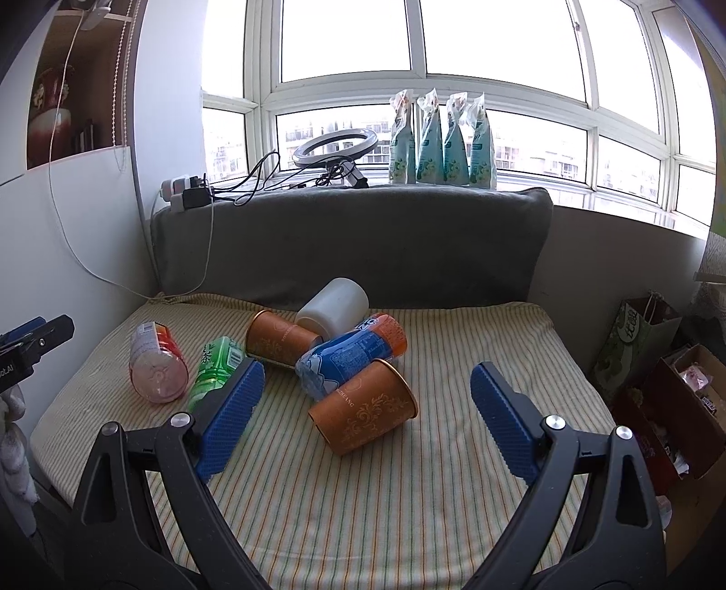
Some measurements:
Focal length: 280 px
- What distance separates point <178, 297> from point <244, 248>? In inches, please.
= 8.8
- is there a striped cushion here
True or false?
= True
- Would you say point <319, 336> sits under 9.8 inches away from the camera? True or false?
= False
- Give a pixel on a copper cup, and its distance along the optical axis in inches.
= <363, 413>, 8.6 inches
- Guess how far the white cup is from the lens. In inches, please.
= 14.3
